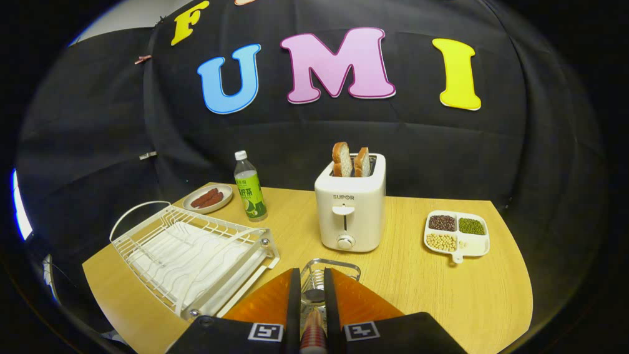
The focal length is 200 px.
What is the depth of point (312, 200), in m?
0.612
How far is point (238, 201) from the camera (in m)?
0.660
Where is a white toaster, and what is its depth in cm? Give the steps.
Location: (349, 195)
Opposite edges: (317, 202), (384, 202)
Apparent size = 384 − 317 = 67 px
Actual size ≈ 11.4 cm
Distance = focal length × actual size ÷ apparent size = 200 × 11.4 ÷ 67 = 34.0 cm
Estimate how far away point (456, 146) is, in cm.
52.7
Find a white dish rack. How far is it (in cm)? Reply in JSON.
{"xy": [196, 256], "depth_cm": 39.5}
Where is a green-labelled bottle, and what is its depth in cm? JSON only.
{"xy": [246, 177], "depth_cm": 47.6}
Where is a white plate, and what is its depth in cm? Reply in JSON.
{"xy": [224, 189], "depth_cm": 73.2}
